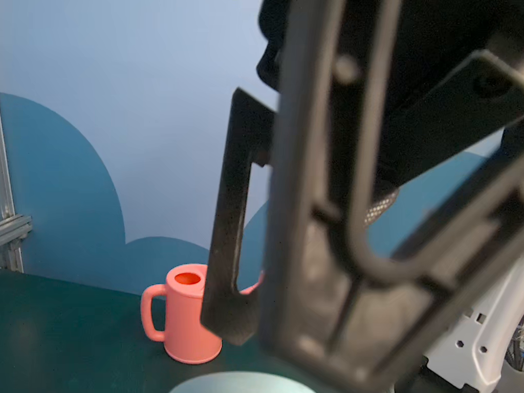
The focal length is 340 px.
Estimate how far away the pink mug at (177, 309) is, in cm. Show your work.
Real span ~ 13.0 cm
Endpoints: (170, 271), (188, 364)
Span in the image = sqrt((188 - 170)**2 + (364 - 271)**2) = 95 px
Depth = focal length * real span / span in the image = 340 * 13.0 / 95 = 46.5 cm
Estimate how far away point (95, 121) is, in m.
0.584
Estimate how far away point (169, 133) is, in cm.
57.7
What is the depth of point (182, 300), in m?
0.462
